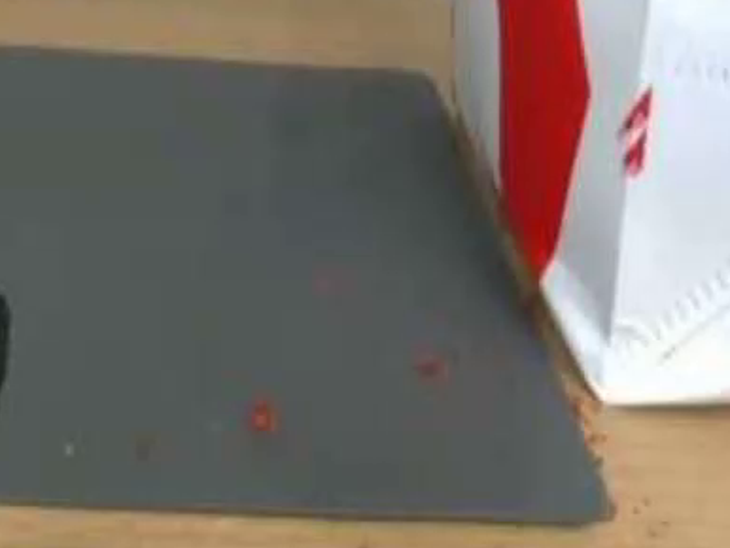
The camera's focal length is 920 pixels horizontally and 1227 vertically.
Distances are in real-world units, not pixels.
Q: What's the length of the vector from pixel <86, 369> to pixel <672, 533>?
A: about 0.198 metres
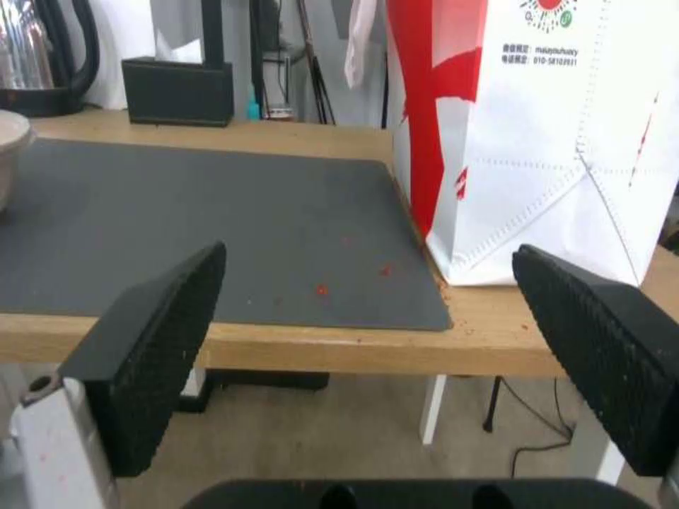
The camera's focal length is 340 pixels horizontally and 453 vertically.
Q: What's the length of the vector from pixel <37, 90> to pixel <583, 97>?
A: about 0.939 metres
